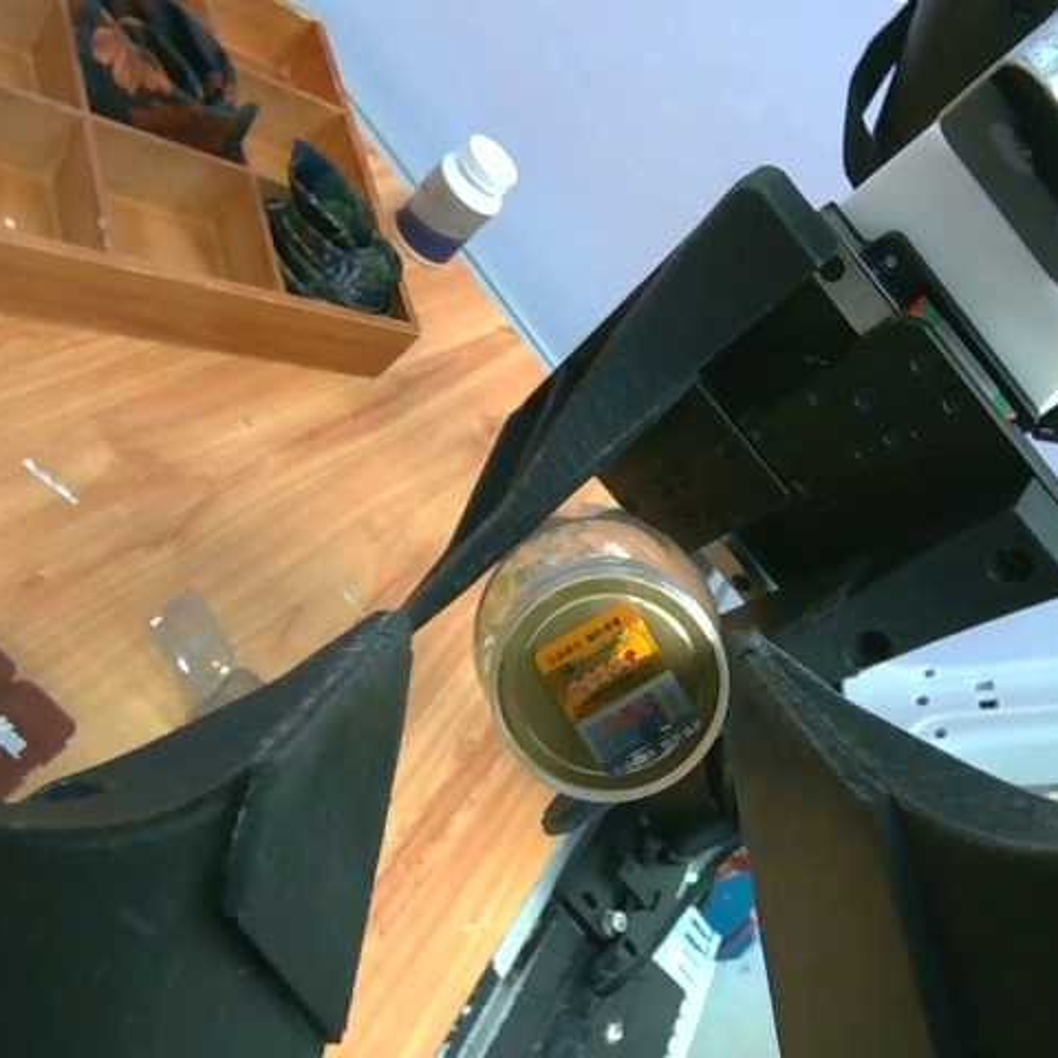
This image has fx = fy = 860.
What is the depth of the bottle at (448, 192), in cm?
55.4
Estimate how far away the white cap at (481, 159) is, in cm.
55.1
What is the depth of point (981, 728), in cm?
40.4
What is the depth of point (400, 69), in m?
0.714
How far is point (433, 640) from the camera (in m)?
0.472
